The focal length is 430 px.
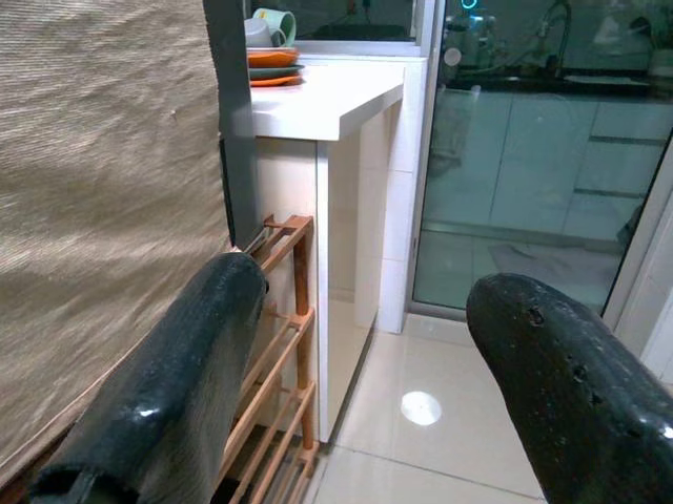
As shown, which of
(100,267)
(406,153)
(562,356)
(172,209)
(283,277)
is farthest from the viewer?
(406,153)

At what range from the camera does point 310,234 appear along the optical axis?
658 millimetres

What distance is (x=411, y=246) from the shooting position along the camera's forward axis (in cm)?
111.8

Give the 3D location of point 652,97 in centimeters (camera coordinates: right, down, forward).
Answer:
(75.1, -34.8, 95.5)

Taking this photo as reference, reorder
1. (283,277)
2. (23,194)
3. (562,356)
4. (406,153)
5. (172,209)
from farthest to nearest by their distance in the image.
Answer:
(406,153)
(283,277)
(172,209)
(23,194)
(562,356)

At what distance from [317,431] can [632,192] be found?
0.959 metres

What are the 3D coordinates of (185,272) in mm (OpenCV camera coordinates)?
(-133, 24, 384)

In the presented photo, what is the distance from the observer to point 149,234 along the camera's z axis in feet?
1.101

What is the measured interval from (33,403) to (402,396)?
2.972 feet

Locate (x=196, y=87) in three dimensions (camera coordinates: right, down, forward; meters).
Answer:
(-0.117, -0.140, 0.365)

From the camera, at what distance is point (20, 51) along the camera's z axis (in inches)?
8.95

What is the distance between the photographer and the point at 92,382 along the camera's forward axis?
0.972 feet

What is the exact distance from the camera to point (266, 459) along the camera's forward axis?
2.365ft

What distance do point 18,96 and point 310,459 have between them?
0.806m

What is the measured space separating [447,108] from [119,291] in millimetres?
989

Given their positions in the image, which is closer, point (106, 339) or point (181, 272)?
point (106, 339)

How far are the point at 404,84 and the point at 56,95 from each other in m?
0.851

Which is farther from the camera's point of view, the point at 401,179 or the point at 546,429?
the point at 401,179

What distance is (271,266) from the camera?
53.4cm

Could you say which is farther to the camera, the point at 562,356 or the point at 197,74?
the point at 197,74

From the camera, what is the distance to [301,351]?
0.735 metres

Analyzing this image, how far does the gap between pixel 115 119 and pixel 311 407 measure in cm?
67.5

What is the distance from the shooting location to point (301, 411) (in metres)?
0.756
